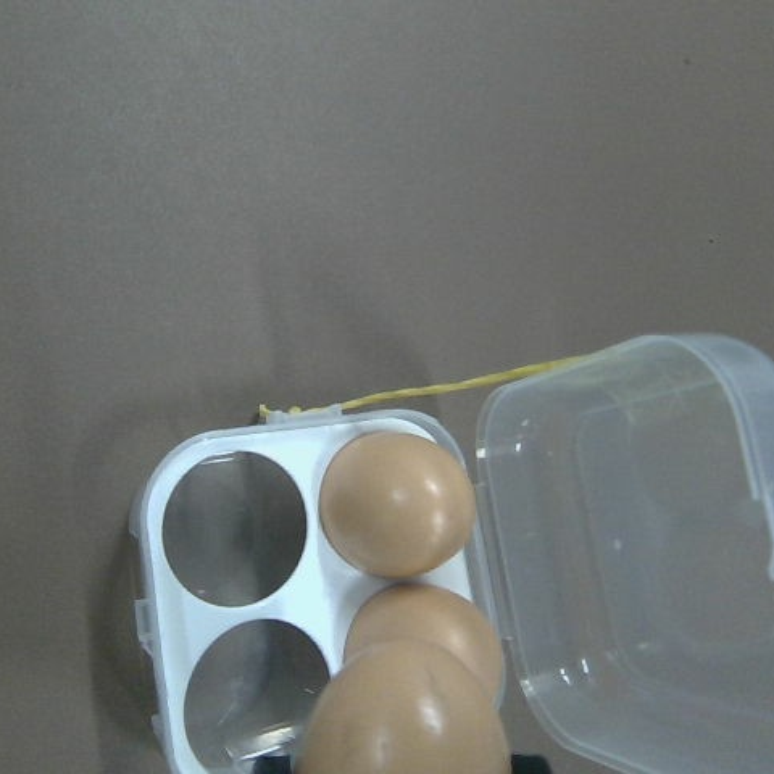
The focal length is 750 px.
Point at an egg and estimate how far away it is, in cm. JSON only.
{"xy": [399, 499], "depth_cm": 20.3}
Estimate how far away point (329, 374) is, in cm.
26.4
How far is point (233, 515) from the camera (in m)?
0.24
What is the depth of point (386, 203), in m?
0.29
